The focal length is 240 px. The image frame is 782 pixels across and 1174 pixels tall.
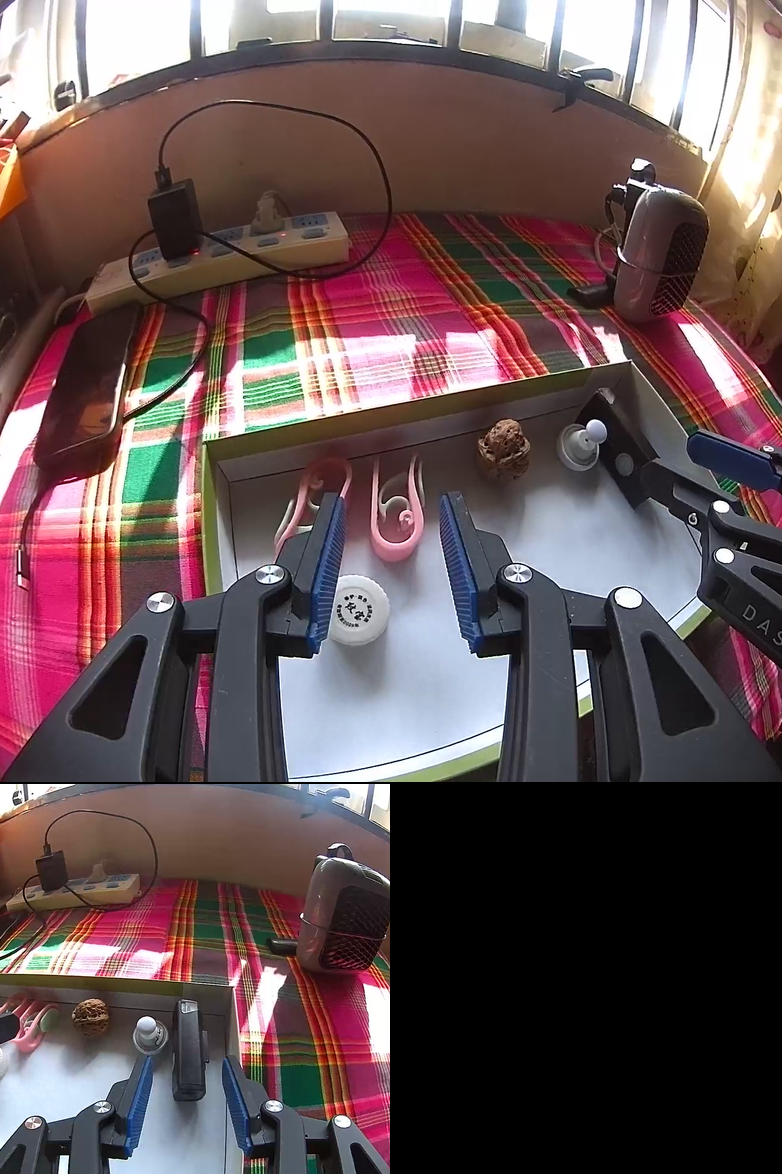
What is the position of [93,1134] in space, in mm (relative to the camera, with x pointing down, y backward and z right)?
(48, -57, -32)

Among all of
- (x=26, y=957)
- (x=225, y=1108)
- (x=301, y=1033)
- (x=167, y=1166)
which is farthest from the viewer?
(x=26, y=957)

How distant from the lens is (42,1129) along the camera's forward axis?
0.054 metres

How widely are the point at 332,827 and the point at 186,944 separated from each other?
1.196 ft

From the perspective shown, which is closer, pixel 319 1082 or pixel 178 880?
pixel 319 1082

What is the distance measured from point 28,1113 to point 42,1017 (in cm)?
7.7

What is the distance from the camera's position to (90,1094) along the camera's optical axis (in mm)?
135

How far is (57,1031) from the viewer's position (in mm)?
167

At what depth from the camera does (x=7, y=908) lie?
0.323 meters

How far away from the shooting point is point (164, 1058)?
0.526 feet

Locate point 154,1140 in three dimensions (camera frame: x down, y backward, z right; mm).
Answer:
(99, -118, -24)

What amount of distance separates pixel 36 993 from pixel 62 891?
23.2 cm

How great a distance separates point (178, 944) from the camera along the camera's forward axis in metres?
0.261

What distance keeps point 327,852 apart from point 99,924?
0.297 meters

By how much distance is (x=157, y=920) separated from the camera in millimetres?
303

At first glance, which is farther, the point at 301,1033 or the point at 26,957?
the point at 26,957

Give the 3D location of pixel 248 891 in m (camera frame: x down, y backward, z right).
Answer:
(-0.161, -0.402, 0.097)

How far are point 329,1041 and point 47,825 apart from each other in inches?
23.20

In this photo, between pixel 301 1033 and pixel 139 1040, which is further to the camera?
pixel 301 1033

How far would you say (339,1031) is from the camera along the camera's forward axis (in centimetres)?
19.0

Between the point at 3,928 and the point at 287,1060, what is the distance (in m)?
0.418

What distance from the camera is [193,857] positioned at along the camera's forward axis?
399mm

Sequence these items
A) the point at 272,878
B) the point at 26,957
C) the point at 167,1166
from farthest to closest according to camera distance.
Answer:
the point at 272,878 > the point at 26,957 > the point at 167,1166
